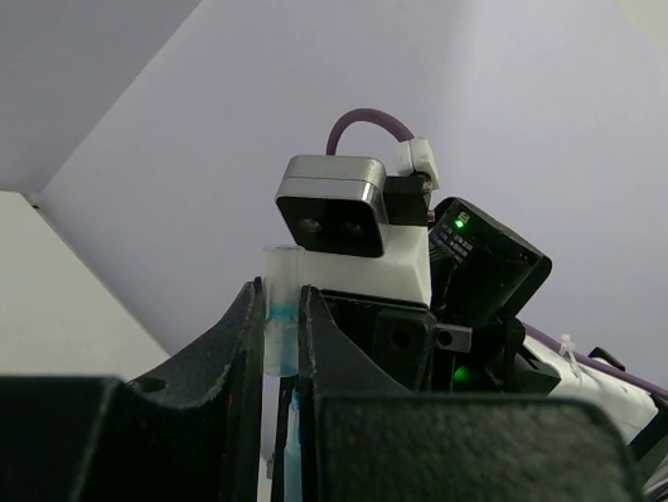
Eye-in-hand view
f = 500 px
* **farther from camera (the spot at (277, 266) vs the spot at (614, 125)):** The spot at (614, 125)
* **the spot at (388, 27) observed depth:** 30.4 inches
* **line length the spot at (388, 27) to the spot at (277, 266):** 28.9 inches
